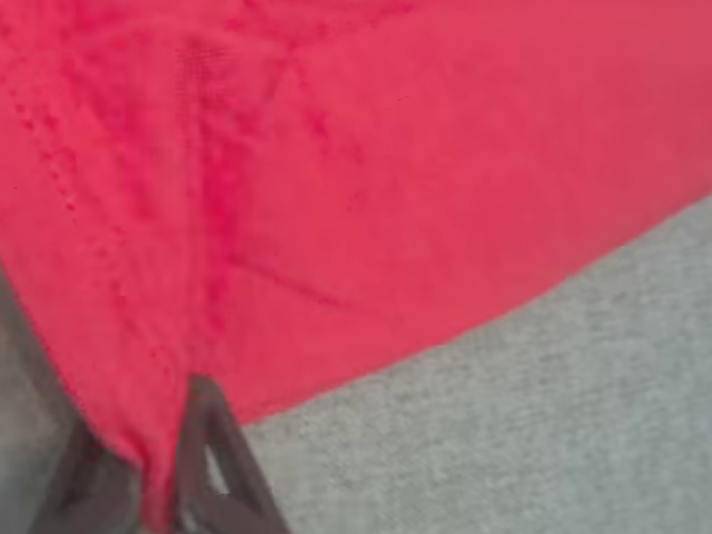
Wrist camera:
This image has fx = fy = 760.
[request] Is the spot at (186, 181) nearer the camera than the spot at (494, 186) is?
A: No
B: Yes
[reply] B
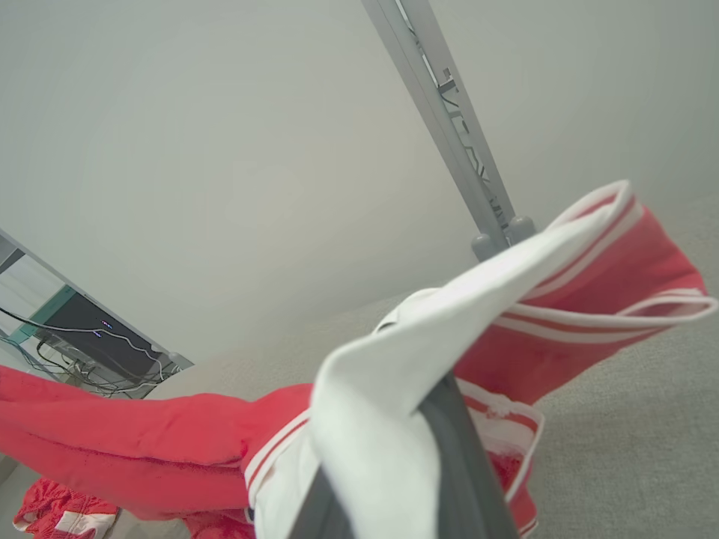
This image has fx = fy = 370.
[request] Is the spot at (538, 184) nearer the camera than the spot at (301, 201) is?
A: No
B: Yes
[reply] B
